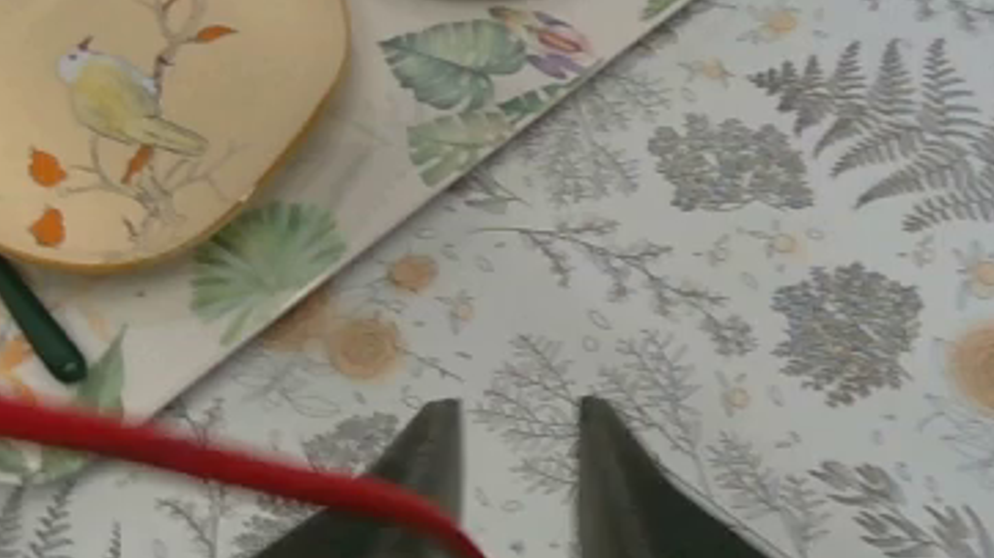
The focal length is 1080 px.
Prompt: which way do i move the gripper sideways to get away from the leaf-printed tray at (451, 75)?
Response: right

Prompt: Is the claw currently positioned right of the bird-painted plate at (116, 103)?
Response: yes

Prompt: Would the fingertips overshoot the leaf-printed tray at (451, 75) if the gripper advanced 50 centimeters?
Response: yes

